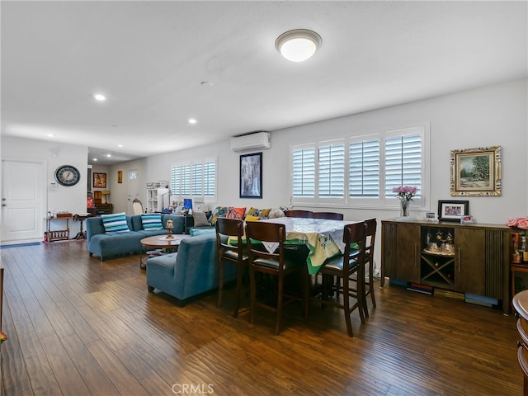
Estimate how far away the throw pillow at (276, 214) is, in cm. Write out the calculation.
Opposite edges: (268, 214), (284, 212)
Actual span ≈ 29.4 cm
Span in pixels = sqrt((284 - 268)^2 + (214 - 212)^2) = 16 px
Focal length ≈ 260 px
Depth = focal length * actual span / span in pixels = 260 * 29.4 / 16 = 477.8 cm
